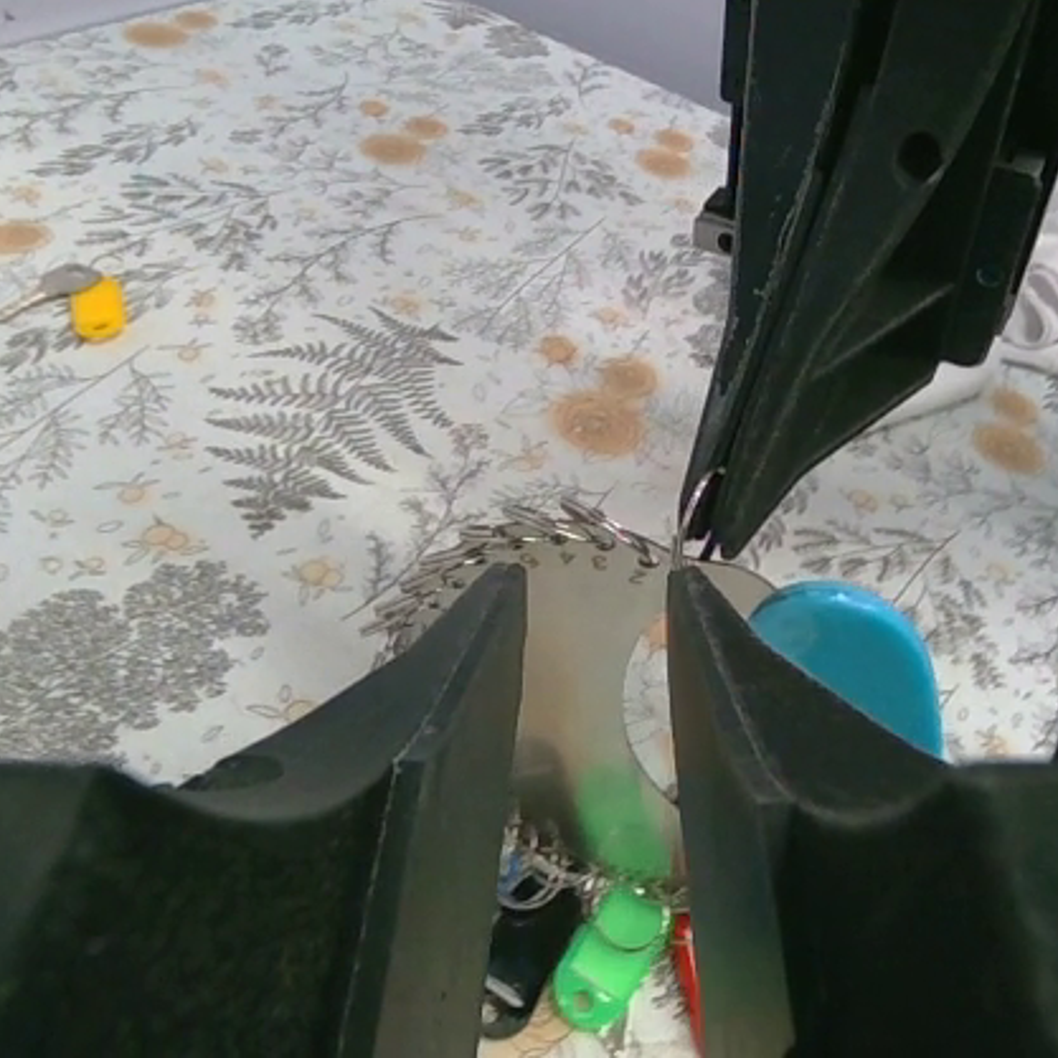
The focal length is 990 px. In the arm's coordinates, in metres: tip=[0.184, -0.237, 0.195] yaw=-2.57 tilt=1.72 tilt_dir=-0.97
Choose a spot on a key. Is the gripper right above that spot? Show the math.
Key: at (69, 277)
Spot straight below the gripper: (464, 1022)
Gap right in the picture ~ -0.219 m
Gap up in the picture ~ 0.303 m
Picture right, in the arm's axes = (cos(yaw), sin(yaw)) = (cos(-2.57), sin(-2.57)) = (-0.841, -0.541)
Picture up, in the arm's axes = (-sin(yaw), cos(yaw)) = (0.541, -0.841)
Move = gap right * picture right + gap up * picture up = -0.219 * (-0.841, -0.541) + 0.303 * (0.541, -0.841) = (0.348, -0.136) m
Target = tip + move = (0.184, -0.237) + (0.348, -0.136) = (0.532, -0.373) m
Distance to move = sqrt(0.348**2 + (-0.136)**2) = 0.374 m
Lined up (within 0.02 m)? 0.374 >= 0.02, so no
